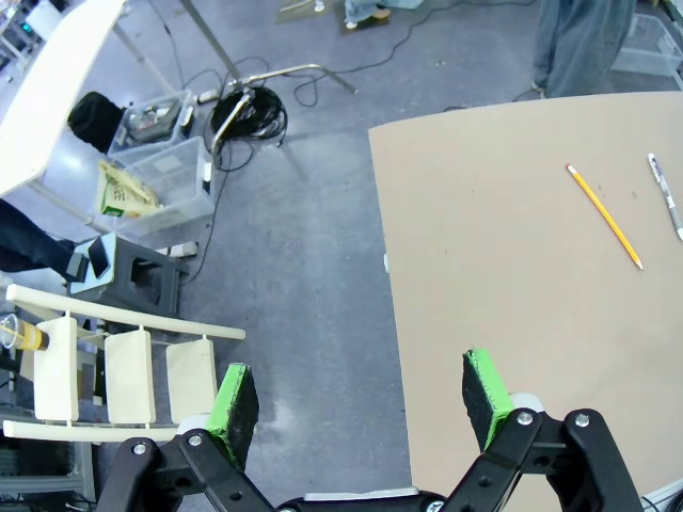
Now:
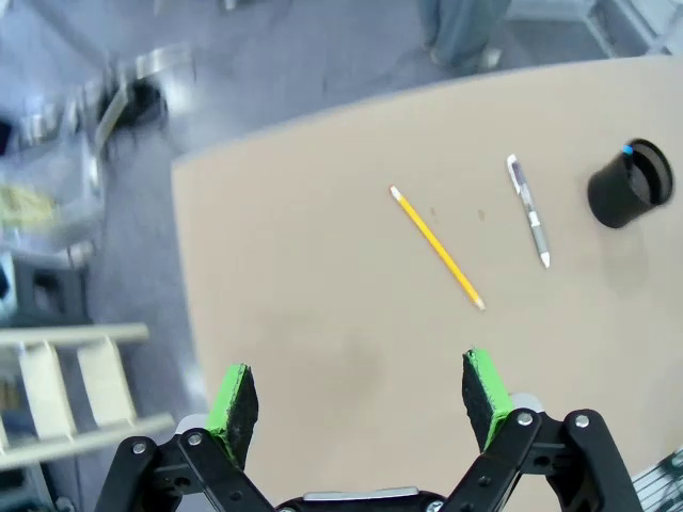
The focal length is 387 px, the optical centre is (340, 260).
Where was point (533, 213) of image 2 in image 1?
[669, 197]
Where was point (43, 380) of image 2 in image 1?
[128, 359]
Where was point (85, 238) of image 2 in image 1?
[189, 239]
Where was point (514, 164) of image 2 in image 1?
[654, 160]
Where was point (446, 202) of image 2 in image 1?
[608, 182]
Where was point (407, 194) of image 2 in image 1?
[579, 172]
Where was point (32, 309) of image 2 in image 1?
[125, 292]
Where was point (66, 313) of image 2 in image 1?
[159, 306]
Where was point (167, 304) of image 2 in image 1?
[268, 310]
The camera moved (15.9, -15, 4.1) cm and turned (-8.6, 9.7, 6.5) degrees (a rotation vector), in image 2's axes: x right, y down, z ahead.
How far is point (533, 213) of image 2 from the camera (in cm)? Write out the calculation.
Match in image 1: (669, 197)
Lens distortion: too large to triangulate
Depth by eye ≈ 42.1 cm
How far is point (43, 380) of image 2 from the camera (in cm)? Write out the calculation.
Match in image 1: (128, 359)
Lens distortion: too large to triangulate
Depth by eye ≈ 99.5 cm
